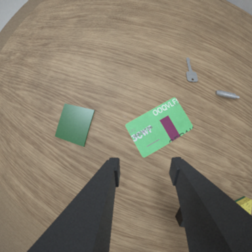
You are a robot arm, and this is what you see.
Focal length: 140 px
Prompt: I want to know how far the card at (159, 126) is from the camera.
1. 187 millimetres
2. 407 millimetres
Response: 1. 187 millimetres

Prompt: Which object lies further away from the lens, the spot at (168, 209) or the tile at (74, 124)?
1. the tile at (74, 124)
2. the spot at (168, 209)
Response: 1. the tile at (74, 124)

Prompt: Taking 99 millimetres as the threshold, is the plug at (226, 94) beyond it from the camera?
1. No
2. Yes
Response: 2. Yes

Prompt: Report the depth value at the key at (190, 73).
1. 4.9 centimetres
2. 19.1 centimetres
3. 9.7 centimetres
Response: 2. 19.1 centimetres

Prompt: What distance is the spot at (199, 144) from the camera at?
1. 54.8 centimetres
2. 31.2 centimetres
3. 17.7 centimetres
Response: 3. 17.7 centimetres

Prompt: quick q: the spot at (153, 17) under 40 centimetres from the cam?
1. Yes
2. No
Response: 1. Yes

